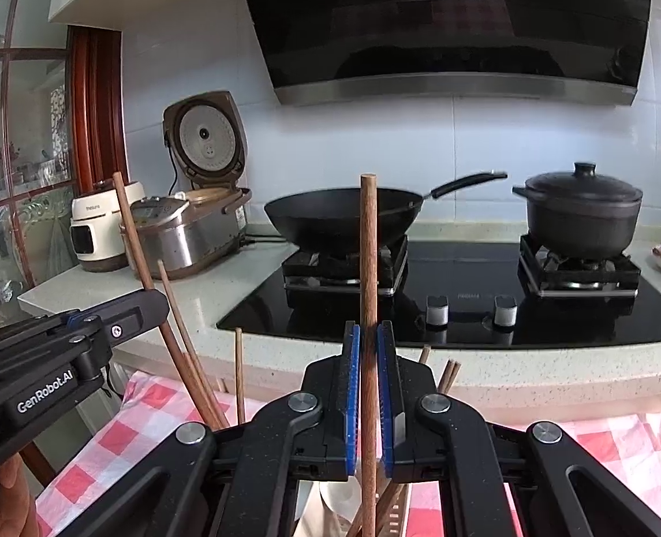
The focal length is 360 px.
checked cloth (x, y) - (619, 459)
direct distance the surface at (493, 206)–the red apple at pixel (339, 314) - Not found.
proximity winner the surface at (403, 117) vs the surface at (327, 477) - The surface at (327, 477).
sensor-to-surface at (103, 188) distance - 86 cm.
